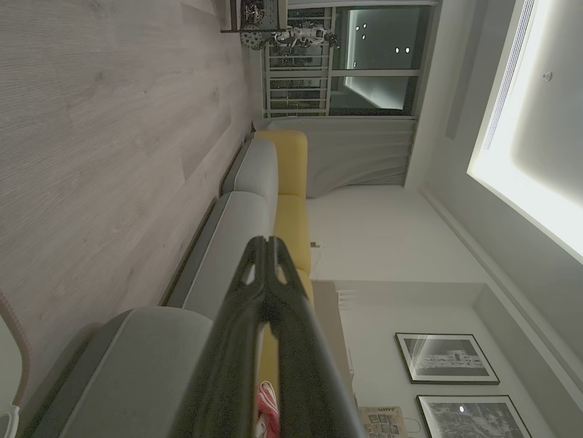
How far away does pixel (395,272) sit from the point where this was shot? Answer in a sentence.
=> Pixel (395,272) sits about 2.78 m away.
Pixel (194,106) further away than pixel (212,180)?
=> No
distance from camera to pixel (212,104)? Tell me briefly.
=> 1.87 m.
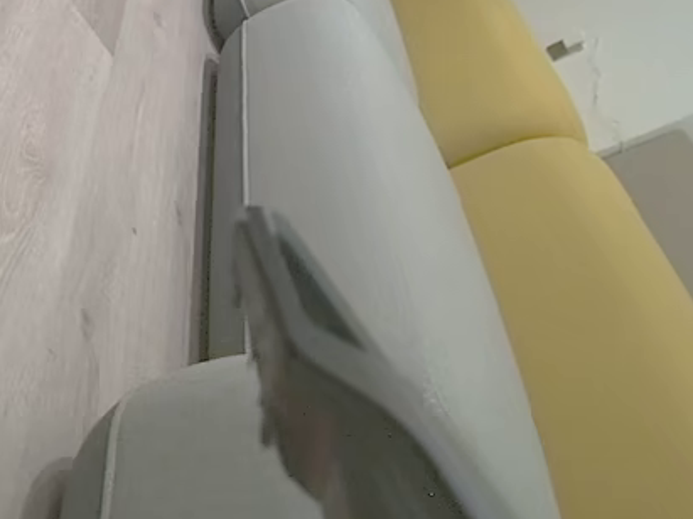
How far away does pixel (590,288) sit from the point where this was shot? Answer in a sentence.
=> Pixel (590,288) sits about 1.84 m away.
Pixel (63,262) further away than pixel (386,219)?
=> No
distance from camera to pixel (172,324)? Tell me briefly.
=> 1.25 m.
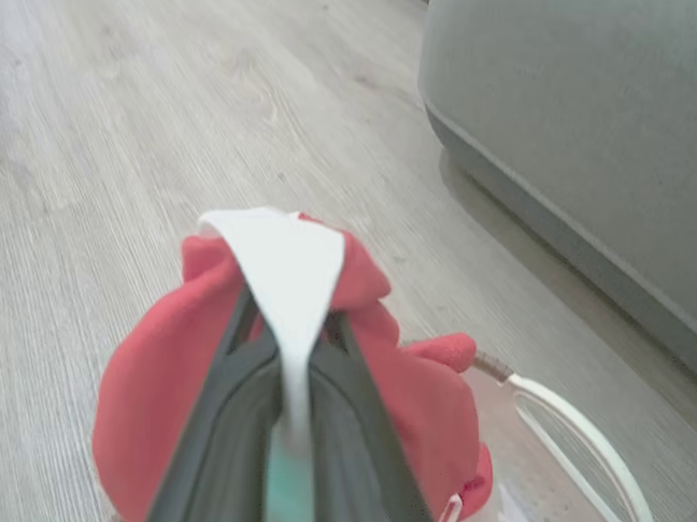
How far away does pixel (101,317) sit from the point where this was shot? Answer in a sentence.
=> Pixel (101,317) sits about 0.58 m away.
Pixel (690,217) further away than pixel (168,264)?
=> No
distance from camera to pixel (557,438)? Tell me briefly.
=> 0.36 m.
